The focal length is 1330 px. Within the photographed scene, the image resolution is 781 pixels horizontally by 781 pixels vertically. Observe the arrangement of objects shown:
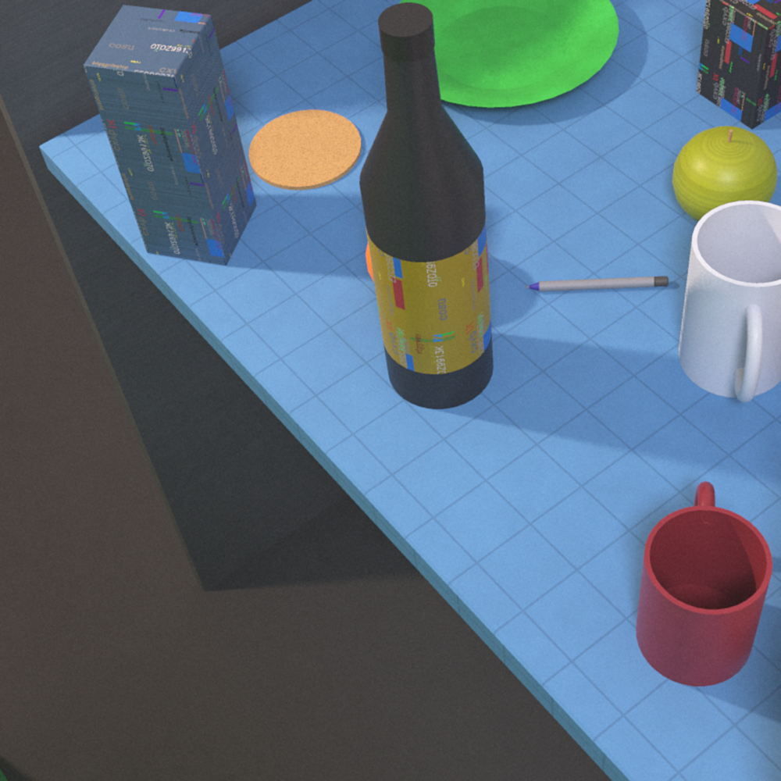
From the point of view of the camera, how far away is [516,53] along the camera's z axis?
45.54 inches

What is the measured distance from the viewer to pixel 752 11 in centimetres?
101.3

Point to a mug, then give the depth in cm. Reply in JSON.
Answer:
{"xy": [733, 304], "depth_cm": 84.4}

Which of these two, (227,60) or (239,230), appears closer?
(239,230)

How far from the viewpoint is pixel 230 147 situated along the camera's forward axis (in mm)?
1004

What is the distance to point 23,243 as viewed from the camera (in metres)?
2.221

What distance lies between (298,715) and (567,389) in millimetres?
863

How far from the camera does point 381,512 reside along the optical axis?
0.886m

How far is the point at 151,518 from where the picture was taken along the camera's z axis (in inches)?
73.17

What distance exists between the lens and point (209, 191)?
0.981 meters

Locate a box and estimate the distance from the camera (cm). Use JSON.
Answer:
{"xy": [173, 131], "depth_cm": 93.4}

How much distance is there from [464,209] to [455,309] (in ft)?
0.272

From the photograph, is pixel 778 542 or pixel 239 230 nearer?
pixel 778 542

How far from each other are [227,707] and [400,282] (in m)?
0.981

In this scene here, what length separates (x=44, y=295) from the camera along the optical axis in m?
2.142

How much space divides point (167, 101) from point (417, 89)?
0.243 metres

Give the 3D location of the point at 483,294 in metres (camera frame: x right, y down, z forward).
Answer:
(0.061, -0.062, 0.869)

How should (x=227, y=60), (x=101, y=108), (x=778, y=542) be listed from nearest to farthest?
(x=778, y=542) < (x=101, y=108) < (x=227, y=60)

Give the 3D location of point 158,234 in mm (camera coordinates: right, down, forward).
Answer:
(-179, -121, 1031)
